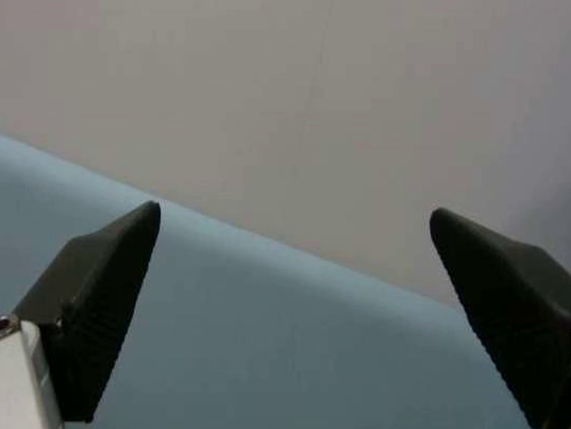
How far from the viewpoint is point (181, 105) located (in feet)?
2.464

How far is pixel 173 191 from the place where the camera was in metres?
0.761

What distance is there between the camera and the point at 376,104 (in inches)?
30.60

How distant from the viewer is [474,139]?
788mm

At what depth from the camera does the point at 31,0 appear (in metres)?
0.709

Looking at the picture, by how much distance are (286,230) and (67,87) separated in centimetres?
53.7

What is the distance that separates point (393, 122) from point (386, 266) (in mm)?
244

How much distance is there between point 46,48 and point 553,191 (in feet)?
3.746

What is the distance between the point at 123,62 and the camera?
735 mm

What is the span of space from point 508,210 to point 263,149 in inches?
22.08

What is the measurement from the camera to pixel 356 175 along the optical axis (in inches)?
31.15

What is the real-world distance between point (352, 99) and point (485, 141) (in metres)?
0.303

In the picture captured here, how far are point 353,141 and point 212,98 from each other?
1.058 feet

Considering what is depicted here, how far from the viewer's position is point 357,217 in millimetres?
798

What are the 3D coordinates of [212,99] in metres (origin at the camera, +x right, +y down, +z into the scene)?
(-0.163, -0.190, 0.756)

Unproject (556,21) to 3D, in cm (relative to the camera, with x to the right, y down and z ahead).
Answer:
(58.3, -31.1, 77.7)

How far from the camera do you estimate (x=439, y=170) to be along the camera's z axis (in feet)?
2.600

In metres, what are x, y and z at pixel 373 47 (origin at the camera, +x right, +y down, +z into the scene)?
(0.191, -0.273, 0.766)
